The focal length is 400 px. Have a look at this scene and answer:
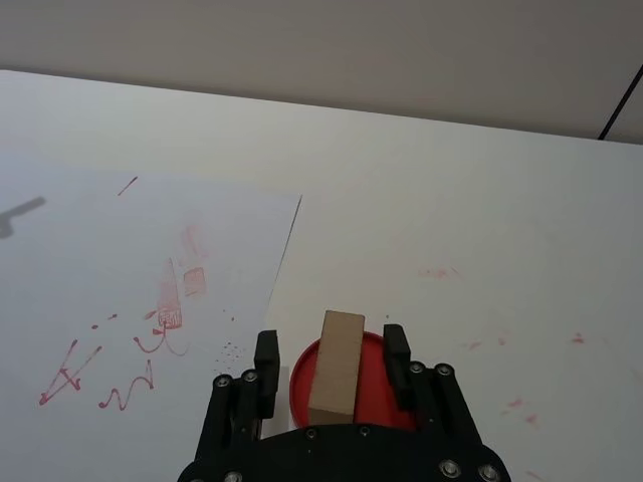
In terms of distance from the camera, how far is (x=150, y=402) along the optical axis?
206 millimetres

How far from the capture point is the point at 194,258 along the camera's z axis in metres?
0.26

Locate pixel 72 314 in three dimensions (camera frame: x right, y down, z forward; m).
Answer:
(-0.148, 0.044, 0.231)

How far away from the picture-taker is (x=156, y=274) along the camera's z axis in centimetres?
24.8

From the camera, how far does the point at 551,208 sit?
0.951ft

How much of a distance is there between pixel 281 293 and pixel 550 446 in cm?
16.6

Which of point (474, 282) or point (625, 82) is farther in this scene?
point (625, 82)

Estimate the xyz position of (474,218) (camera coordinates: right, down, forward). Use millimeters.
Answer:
(108, -16, 282)

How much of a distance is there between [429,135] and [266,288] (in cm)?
19.5

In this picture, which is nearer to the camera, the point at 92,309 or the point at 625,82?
the point at 92,309

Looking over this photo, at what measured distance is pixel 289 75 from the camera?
382 millimetres

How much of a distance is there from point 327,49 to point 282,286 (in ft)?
0.77

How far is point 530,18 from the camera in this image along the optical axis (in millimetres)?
316

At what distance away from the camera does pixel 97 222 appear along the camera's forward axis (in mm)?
269

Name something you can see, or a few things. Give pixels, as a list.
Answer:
- stamp (338,374)

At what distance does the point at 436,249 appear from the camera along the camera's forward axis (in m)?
0.27

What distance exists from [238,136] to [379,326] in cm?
19.4

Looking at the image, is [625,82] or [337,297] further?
[625,82]
